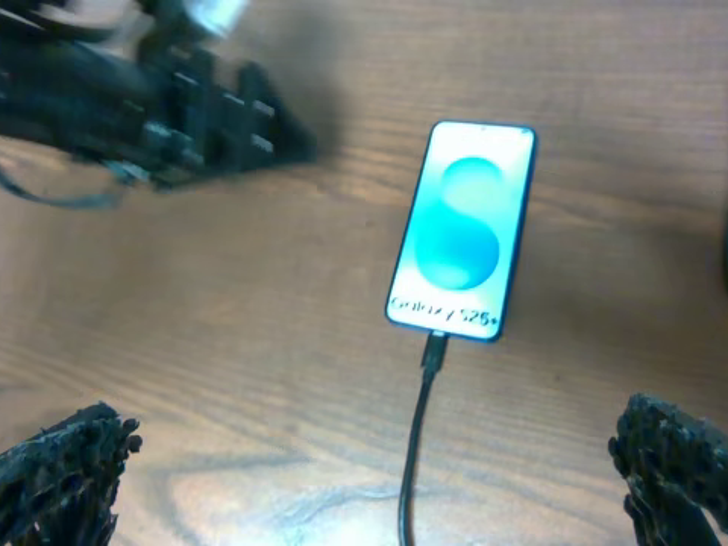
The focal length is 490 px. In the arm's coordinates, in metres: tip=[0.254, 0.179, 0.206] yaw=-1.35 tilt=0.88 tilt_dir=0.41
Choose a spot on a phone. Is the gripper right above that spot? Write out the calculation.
Phone: pixel (464, 226)
Where the gripper would land: (443, 482)
Offset right in the picture ≈ 0.025 m
Offset up in the picture ≈ 0.160 m
Picture right, in the arm's axes = (cos(yaw), sin(yaw)) = (cos(-1.35), sin(-1.35)) = (0.219, -0.976)
Picture up, in the arm's axes = (-sin(yaw), cos(yaw)) = (0.976, 0.219)
Move = offset right × picture right + offset up × picture up = 0.025 × (0.219, -0.976) + 0.160 × (0.976, 0.219) = (0.162, 0.011) m
New position = tip + move = (0.254, 0.179) + (0.162, 0.011) = (0.416, 0.190) m
Length of the move = √(0.162² + 0.011²) = 0.162 m
Lined up (within 0.02 m)? 0.162 ≥ 0.02, so no
